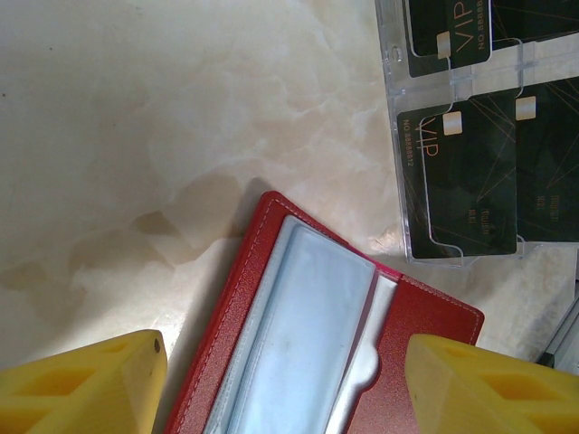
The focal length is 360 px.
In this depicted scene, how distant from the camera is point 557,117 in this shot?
0.575 ft

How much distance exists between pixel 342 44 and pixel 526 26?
0.09m

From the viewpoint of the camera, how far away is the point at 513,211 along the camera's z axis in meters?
0.18

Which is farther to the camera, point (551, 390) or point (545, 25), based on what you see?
point (545, 25)

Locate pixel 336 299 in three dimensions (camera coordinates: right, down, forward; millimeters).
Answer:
(23, 35, 156)

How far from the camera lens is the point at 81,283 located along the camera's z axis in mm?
101

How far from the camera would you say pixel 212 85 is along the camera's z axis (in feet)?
0.40

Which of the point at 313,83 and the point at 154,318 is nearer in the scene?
the point at 154,318

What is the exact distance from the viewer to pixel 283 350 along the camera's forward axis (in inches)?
5.55

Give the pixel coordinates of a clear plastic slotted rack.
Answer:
(391,90)

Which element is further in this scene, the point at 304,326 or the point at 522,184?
the point at 522,184

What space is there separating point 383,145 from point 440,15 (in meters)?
0.06

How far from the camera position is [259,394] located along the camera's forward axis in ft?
0.45

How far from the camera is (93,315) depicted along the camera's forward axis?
0.341ft

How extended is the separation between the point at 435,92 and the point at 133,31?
5.59 inches

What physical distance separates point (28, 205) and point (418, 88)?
17.4 cm

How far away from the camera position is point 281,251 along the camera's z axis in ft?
0.45

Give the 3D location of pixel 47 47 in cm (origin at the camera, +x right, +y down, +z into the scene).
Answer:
(-6.1, -4.5, 9.1)
